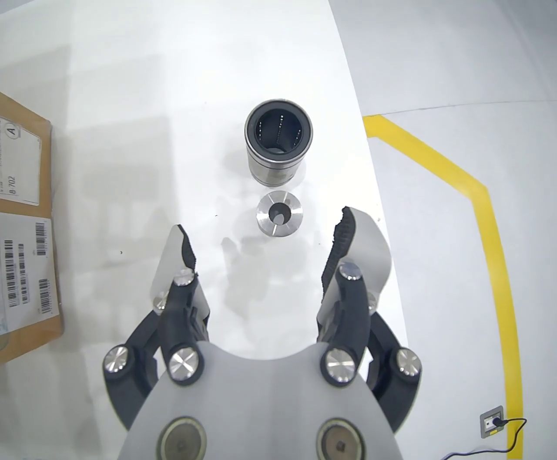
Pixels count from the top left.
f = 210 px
Give the depth of the spot at (126, 325) relative to the camera. (Unit: centimeters) Digits only. 20.4
Depth to the spot at (302, 211), please. (Unit: centimeters) Digits only. 17.0
Could you estimate how far the spot at (141, 197) is from the camera (centimeters)? Digits only. 21.5
Range to the spot at (364, 317) (centimeters)? Digits only. 7.3
Which one is more in the foreground, the spot at (428, 115) or the spot at (232, 126)? spot at (232, 126)
Estimate how far from the lens the spot at (97, 117) is. (Unit: centimeters) Digits only. 21.9
How much distance lies between the spot at (97, 117) and the spot at (141, 197), point to point (centimeters)? Digits only. 10.8
